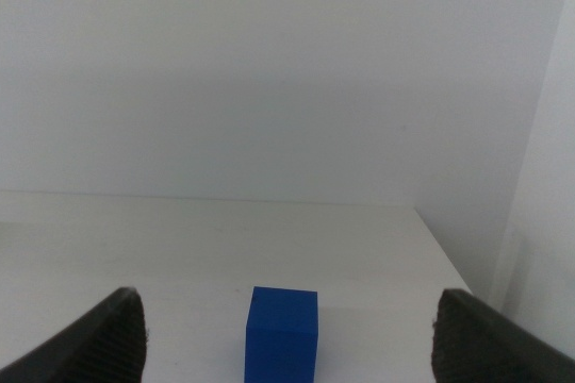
The blue cube lies at roughly 0.324 m from the camera.
